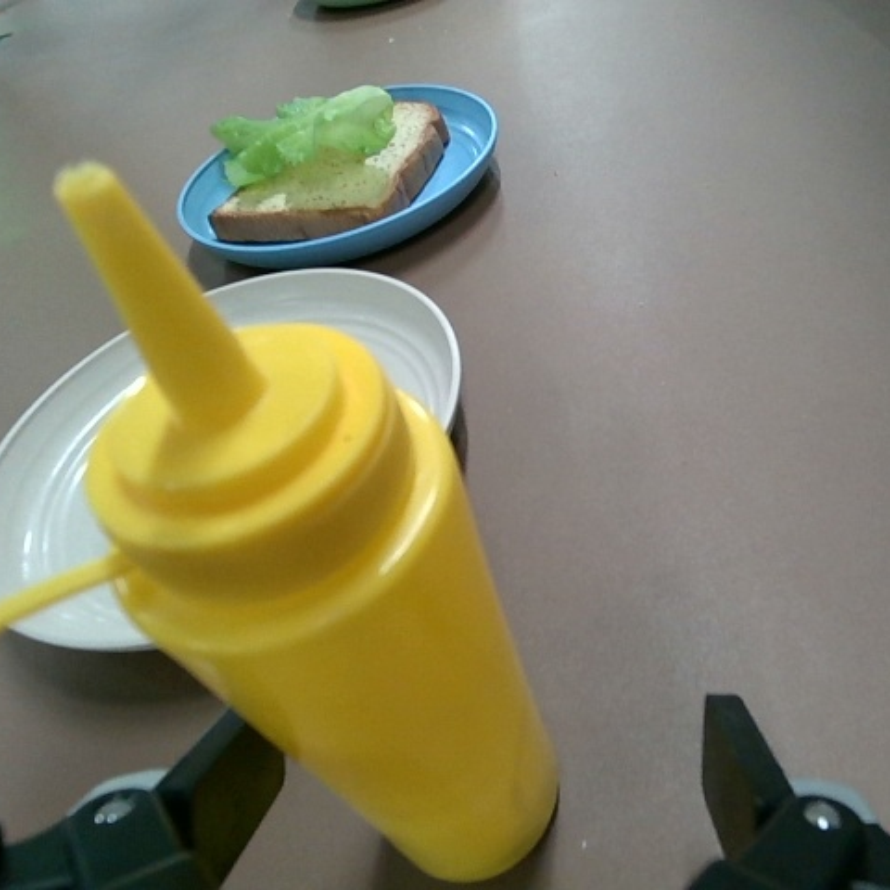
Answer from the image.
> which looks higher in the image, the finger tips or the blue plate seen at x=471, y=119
the blue plate seen at x=471, y=119
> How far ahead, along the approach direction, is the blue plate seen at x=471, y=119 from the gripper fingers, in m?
0.330
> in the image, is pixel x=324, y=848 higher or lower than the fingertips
lower
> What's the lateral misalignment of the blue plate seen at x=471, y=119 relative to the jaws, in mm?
left: 35
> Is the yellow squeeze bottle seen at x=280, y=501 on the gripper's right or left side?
left
